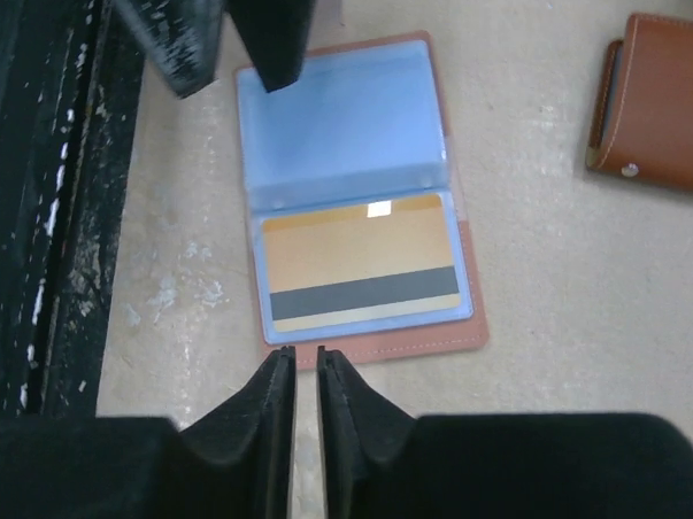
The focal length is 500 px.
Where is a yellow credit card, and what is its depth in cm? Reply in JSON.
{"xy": [356, 257], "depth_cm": 23.2}
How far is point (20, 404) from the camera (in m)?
0.242
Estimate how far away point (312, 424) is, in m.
0.231
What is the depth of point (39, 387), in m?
0.250
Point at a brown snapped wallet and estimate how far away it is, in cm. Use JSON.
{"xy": [692, 123], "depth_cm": 21.9}
